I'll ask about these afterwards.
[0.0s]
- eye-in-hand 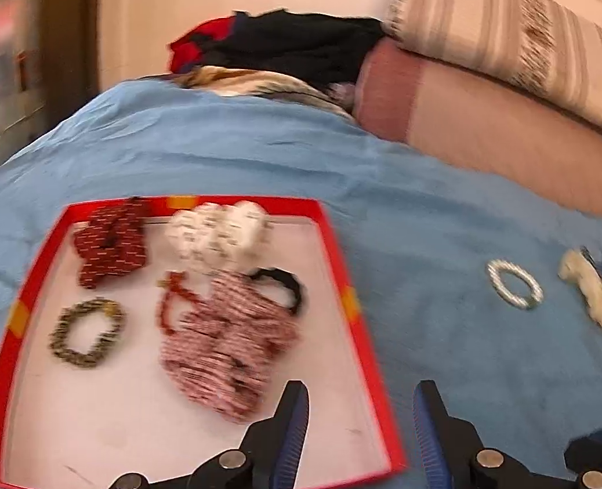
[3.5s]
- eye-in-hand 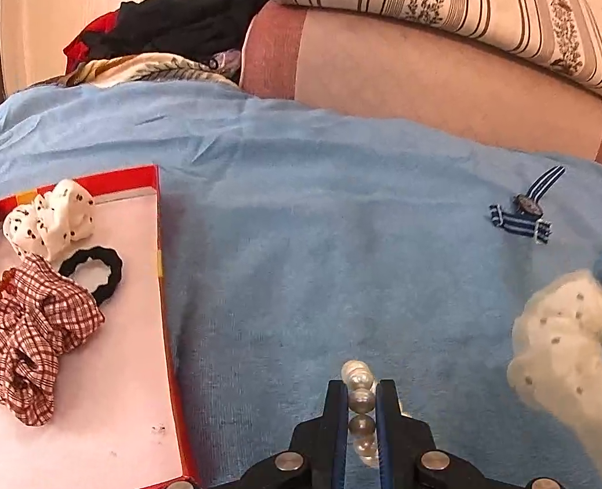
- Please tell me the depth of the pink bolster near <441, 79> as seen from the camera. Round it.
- Its depth is about 54 centimeters.
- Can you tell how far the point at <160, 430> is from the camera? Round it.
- 15 centimeters from the camera.
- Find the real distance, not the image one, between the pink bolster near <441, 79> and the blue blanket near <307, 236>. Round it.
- 44 centimeters
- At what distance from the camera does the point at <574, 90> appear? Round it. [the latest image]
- Looks like 51 centimeters.
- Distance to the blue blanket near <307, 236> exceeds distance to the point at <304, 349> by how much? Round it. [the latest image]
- About 8 centimeters.
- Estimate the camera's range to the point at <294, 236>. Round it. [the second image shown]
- Looks like 28 centimeters.
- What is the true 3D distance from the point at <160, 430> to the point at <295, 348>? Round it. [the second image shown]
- Roughly 9 centimeters in a straight line.
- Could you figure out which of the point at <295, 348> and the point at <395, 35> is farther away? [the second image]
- It's the point at <395, 35>.
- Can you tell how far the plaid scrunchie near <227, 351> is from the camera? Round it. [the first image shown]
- 20 centimeters from the camera.
